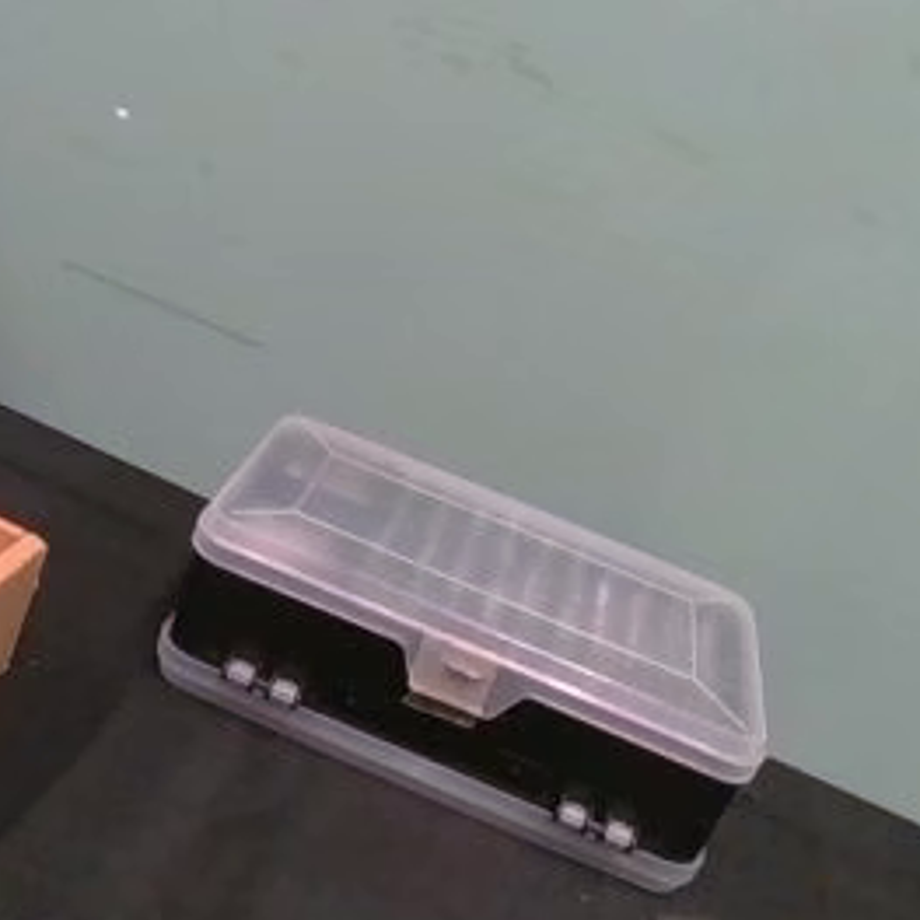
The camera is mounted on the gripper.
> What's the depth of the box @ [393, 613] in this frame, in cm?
Maybe 34.8 cm.
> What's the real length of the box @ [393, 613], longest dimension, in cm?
close to 15.0 cm
